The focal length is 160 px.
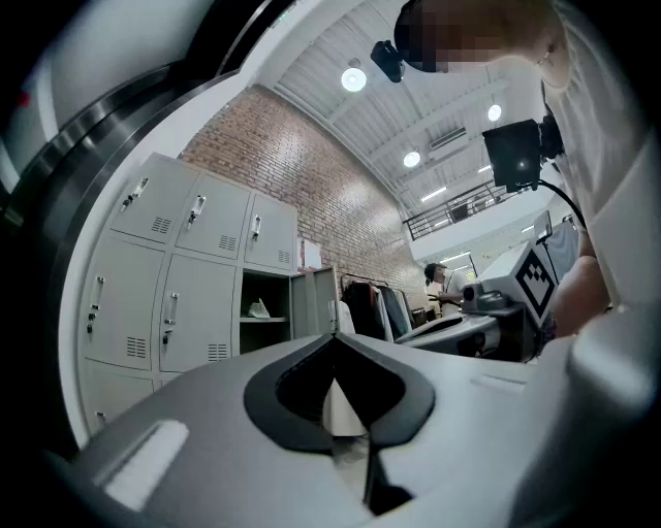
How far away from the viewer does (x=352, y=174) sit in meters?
3.237

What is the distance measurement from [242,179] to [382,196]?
4354mm

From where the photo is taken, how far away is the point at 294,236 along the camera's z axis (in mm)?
914

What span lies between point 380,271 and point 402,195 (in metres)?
4.275

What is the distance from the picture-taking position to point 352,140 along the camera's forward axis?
377.4 centimetres

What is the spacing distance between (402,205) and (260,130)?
5367 millimetres

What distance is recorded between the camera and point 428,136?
360.0 cm

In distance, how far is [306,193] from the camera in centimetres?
181.3

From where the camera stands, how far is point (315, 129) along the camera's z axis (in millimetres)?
2760

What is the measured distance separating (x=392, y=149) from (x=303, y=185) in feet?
13.331

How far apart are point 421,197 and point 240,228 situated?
648.2 cm

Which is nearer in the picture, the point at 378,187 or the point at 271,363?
the point at 271,363

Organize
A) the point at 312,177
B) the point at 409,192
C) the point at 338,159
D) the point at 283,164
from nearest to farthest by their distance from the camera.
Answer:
the point at 283,164, the point at 312,177, the point at 338,159, the point at 409,192

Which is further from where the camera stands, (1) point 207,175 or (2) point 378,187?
(2) point 378,187

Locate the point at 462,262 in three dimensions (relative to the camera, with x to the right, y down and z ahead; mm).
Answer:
(4334, 7, 4258)

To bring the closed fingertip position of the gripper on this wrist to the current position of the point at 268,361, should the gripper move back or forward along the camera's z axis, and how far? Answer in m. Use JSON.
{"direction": "back", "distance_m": 0.045}

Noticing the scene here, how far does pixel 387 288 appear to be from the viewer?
1538 mm

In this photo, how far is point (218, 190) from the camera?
63.1 cm

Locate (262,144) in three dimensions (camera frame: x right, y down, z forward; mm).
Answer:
(-809, -1402, 1510)

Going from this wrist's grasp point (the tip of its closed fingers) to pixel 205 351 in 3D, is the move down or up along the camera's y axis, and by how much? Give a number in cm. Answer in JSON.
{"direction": "down", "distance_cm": 25.9}

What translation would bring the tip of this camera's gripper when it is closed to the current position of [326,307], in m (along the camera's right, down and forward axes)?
(-0.025, 0.147, 0.556)

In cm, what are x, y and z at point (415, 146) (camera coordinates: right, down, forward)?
(269.3, -367.6, 391.9)

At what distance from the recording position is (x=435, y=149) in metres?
3.832

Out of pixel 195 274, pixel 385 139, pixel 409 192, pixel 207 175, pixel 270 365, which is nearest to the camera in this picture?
pixel 270 365

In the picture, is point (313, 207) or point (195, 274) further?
point (313, 207)

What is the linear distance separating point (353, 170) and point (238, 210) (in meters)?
3.488

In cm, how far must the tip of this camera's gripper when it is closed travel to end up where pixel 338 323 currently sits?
54.6
